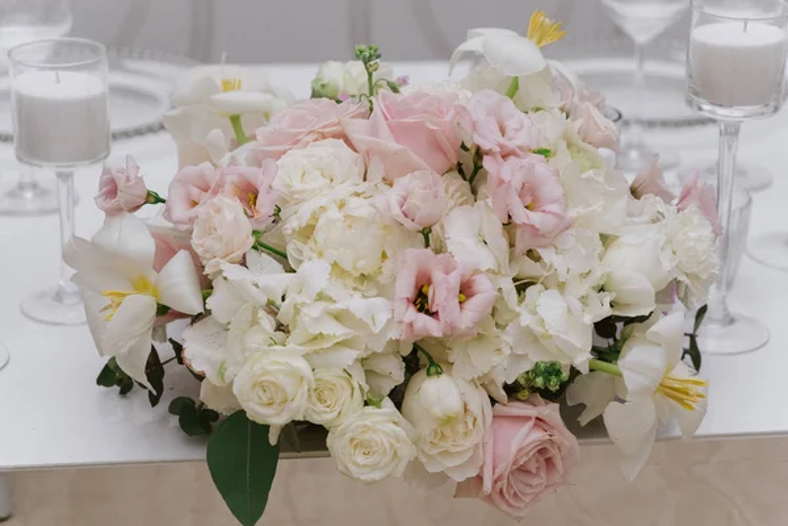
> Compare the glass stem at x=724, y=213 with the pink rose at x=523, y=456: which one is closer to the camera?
pink rose
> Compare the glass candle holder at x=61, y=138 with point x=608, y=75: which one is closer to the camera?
glass candle holder at x=61, y=138
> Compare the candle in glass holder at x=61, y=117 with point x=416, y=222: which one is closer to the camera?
point x=416, y=222
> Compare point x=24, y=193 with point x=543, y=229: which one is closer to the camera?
point x=543, y=229
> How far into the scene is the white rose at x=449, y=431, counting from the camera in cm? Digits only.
125
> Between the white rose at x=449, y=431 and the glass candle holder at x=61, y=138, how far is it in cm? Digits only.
44
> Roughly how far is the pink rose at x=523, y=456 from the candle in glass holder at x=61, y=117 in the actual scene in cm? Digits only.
48
